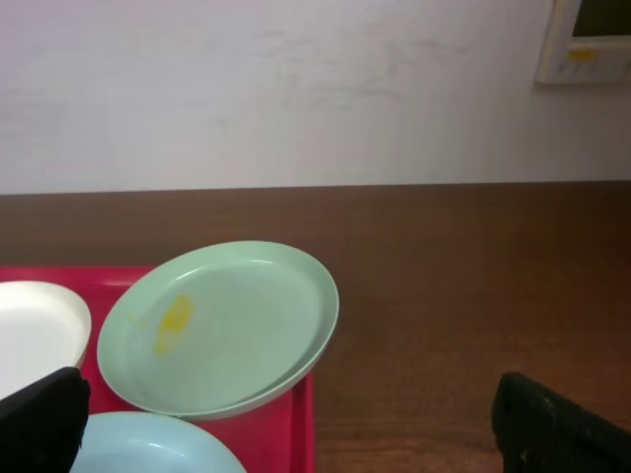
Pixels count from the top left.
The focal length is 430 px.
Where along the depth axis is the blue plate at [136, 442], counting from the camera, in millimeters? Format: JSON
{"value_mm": 258}

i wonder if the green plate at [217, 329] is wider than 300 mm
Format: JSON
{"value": false}

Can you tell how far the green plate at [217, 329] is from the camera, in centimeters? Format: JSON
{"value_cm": 34.8}

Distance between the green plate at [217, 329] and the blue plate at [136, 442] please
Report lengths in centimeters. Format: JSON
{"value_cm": 10.9}

